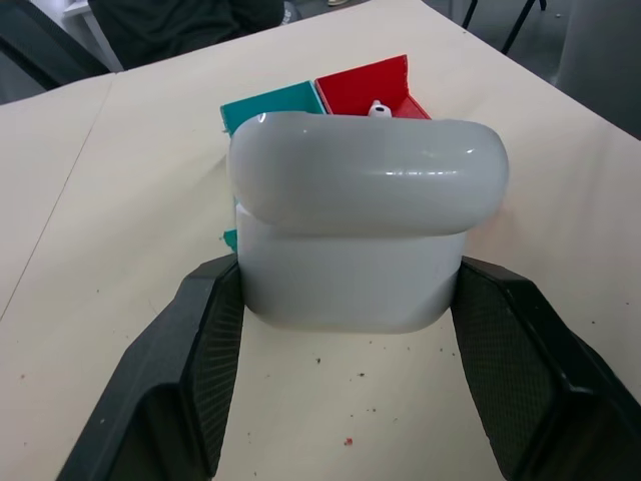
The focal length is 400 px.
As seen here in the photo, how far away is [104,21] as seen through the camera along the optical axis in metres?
0.840

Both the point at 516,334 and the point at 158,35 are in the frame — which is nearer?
the point at 516,334

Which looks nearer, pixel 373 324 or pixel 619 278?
pixel 373 324

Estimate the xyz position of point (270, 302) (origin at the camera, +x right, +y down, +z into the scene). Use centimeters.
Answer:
(-1.1, 1.4, 9.0)

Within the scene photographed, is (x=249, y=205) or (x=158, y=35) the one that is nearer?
(x=249, y=205)

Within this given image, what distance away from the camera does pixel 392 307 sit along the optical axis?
0.089 m

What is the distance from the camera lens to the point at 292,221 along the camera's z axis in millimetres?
77

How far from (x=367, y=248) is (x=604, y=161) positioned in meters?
0.276

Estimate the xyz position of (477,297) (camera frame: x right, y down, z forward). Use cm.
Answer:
(3.4, 1.2, 8.4)

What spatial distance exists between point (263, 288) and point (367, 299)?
0.076 feet

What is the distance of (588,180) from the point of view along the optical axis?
0.866 ft

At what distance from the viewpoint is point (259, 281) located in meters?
0.089

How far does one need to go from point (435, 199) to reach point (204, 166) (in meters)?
0.340

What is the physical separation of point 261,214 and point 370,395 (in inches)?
5.30

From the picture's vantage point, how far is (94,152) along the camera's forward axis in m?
0.463

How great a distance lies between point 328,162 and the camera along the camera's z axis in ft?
0.236

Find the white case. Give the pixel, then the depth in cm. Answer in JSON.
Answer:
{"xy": [366, 235], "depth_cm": 8.1}

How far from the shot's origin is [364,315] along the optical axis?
0.090m
